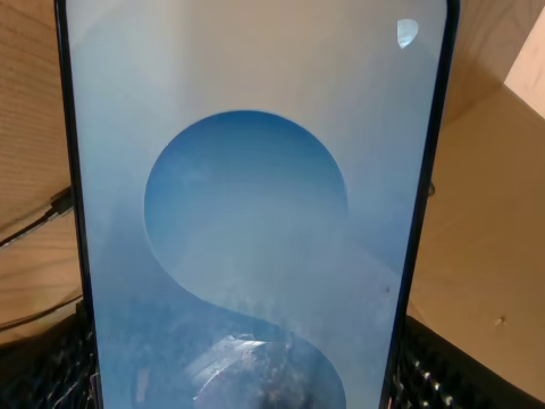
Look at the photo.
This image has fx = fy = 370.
Prompt: What is the true 3D distance from the spot at (278, 122) to the phone seen at (252, 205), in centimetres? Use a full sentence.
Response: The phone seen at (252, 205) lies at a distance from the spot at (278, 122) of about 1.7 cm.

Prompt: Do you think the spot at (5, 142) or the spot at (421, 25) is closer to the camera? Use a full sentence.
Response: Comparing the spot at (5, 142) and the spot at (421, 25), the smaller distance from the camera belongs to the spot at (421, 25).

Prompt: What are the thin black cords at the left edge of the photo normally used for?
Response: Carrying power or data

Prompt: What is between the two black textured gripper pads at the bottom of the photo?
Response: A phone-like device with a lit screen

Prompt: Give the depth of the spot at (278, 122) relative to the camera. Give it in centimetres. Use a full sentence.
Response: The scene depth at the spot at (278, 122) is 7.0 cm.

Prompt: what's the gap in depth from the phone seen at (252, 205) to the spot at (503, 116)
Give it in centimetres. Use a full sentence.
Response: The camera's distance to the spot at (503, 116) is greater than its distance to the phone seen at (252, 205) by 69.6 cm.

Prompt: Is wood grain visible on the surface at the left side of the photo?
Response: Yes, wood grain is visible on the left side.

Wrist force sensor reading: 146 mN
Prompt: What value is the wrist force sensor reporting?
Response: The wrist force sensor is reporting 146 mN.

